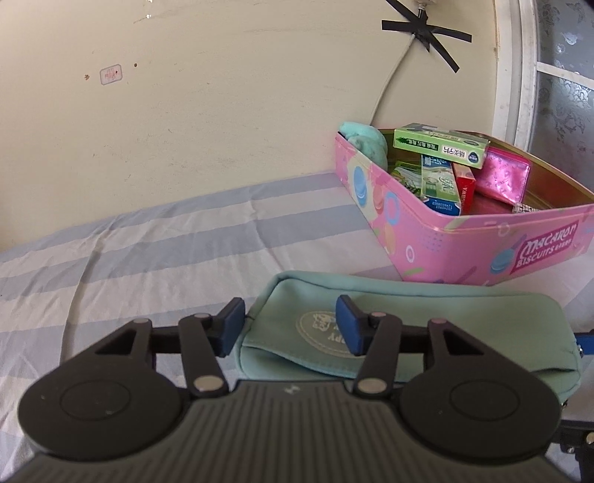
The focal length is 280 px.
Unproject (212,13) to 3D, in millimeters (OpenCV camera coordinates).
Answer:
(-105, -306, 272)

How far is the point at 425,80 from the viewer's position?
403mm

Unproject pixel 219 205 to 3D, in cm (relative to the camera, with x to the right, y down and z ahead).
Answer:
(-9.6, -4.6, 36.8)

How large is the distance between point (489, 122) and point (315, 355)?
2.193 feet

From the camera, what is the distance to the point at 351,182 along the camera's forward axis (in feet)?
1.138

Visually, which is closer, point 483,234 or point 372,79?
point 483,234

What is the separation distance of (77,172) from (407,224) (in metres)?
0.450

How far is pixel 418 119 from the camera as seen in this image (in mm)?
444

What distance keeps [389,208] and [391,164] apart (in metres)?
0.185

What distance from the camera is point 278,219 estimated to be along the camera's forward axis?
12.57 inches

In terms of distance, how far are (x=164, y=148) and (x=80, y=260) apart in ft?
0.648

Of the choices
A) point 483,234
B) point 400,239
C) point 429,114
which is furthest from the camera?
point 429,114

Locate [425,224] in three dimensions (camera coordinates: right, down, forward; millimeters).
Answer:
(93, -10, 174)

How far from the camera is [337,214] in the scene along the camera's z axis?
1.049ft

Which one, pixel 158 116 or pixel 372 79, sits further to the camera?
pixel 372 79

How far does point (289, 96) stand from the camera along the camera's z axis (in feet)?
1.218

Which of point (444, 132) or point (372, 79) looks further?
point (372, 79)

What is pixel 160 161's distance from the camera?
0.370m

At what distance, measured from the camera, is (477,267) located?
178 mm

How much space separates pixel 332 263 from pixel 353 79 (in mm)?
311

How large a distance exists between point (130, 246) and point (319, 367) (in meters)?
0.271

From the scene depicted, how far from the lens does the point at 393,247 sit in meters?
0.231

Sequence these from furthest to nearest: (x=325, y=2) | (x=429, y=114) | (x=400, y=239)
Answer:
1. (x=429, y=114)
2. (x=325, y=2)
3. (x=400, y=239)
